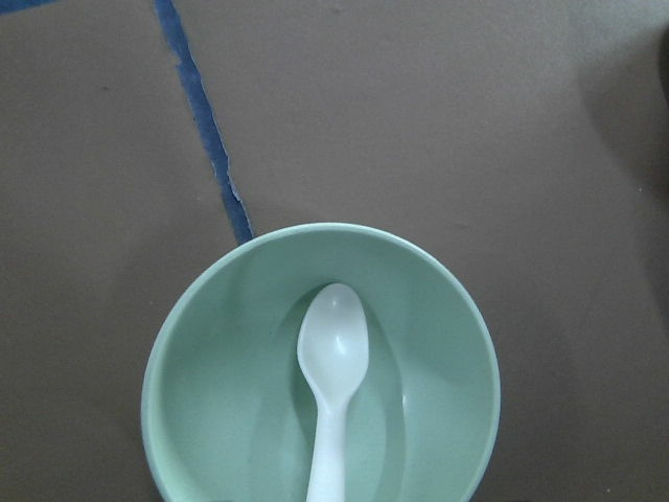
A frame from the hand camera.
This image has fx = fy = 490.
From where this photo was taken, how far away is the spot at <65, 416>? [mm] around 216 millimetres
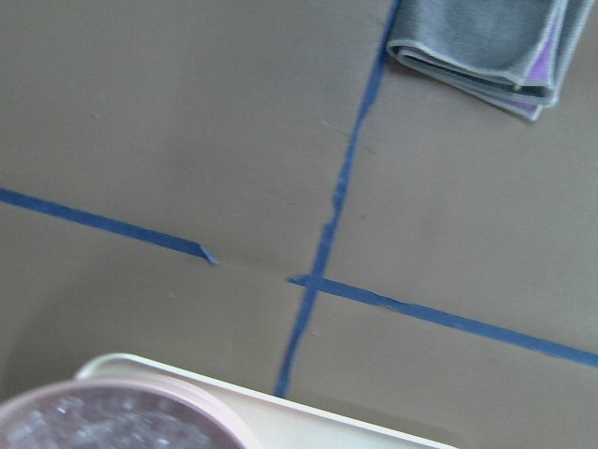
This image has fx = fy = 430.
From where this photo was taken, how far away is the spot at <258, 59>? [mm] around 330 millimetres
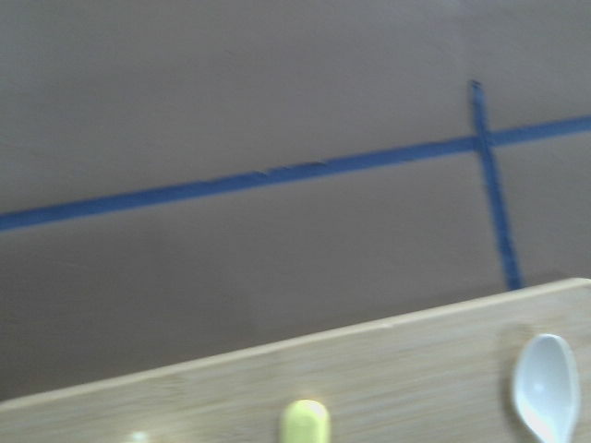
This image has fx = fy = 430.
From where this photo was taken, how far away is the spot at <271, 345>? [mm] around 234 millimetres
